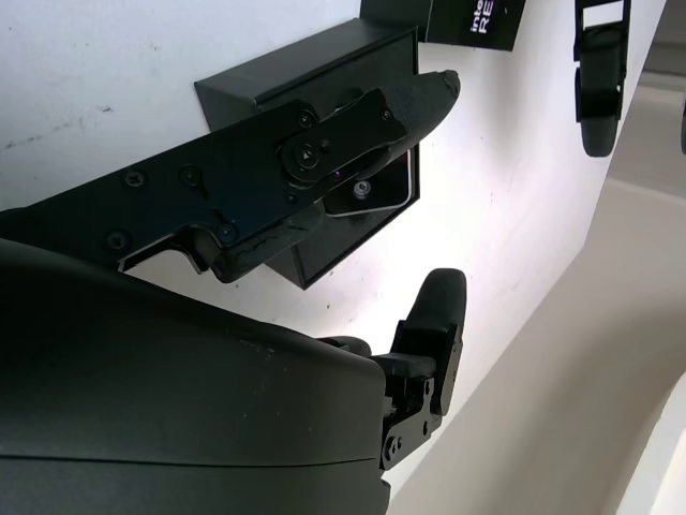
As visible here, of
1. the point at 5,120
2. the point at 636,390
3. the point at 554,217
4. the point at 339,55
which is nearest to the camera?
the point at 5,120

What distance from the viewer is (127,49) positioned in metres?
0.134

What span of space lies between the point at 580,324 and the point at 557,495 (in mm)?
415

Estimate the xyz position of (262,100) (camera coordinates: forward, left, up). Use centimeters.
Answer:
(13.4, 2.9, 5.0)

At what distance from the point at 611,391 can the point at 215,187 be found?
107.2 cm

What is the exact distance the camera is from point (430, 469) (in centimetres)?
82.0

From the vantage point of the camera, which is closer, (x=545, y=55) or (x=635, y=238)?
(x=545, y=55)

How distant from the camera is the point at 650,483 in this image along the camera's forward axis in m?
0.659

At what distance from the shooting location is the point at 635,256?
3.712 feet

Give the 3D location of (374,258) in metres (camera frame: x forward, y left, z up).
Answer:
(0.293, -0.015, 0.000)

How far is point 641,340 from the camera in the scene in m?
0.980

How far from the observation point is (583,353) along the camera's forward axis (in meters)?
0.986

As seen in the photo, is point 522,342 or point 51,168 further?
point 522,342

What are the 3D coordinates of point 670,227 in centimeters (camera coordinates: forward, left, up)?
(116.2, -88.7, 8.4)

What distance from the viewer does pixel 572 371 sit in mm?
959

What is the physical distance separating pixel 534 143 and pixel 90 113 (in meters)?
0.407

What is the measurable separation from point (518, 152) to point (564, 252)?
42.3cm

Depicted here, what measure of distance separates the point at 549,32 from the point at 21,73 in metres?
0.378

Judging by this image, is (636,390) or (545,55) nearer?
(545,55)

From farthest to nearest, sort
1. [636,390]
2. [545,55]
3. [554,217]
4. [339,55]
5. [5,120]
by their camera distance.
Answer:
[636,390], [554,217], [545,55], [339,55], [5,120]

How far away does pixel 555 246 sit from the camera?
68.6 cm

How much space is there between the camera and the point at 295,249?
174 mm

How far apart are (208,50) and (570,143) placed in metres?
0.496
